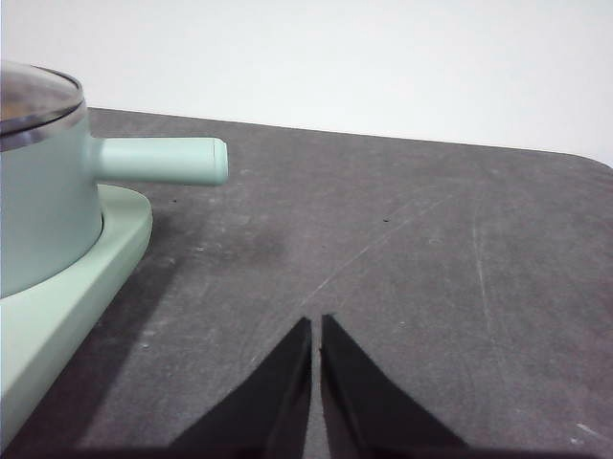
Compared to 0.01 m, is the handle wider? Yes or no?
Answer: Yes
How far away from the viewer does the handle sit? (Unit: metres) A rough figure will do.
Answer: About 0.27 m
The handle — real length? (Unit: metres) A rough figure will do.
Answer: About 0.08 m
